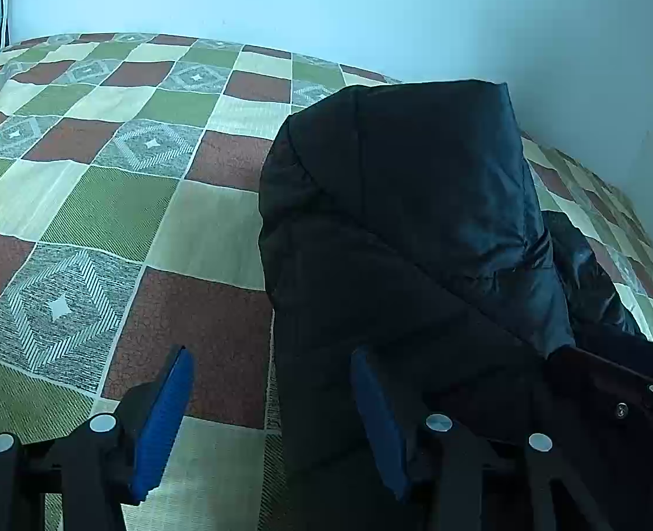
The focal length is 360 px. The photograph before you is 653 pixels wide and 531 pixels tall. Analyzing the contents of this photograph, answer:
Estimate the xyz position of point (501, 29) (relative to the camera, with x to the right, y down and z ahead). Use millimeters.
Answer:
(433, -538, 633)

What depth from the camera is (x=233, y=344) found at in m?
0.224

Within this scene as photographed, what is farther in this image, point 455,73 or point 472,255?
point 455,73

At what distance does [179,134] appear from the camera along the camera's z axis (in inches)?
14.42

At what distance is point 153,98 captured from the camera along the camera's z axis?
1.359ft

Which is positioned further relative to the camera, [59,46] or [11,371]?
[59,46]

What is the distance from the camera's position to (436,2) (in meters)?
0.605

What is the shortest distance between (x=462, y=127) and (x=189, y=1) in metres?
0.764

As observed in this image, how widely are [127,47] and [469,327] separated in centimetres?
74.4

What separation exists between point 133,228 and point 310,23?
63.9 centimetres

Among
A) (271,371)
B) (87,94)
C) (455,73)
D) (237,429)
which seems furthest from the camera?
(455,73)

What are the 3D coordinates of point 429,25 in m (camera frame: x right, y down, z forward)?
(0.248, -0.524, 0.646)

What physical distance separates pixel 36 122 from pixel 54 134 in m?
0.058

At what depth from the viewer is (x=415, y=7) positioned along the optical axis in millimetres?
620

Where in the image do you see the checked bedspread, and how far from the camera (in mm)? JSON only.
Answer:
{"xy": [51, 250], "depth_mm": 218}

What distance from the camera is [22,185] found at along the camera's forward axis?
251mm

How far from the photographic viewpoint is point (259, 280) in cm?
26.7

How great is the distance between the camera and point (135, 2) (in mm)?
566
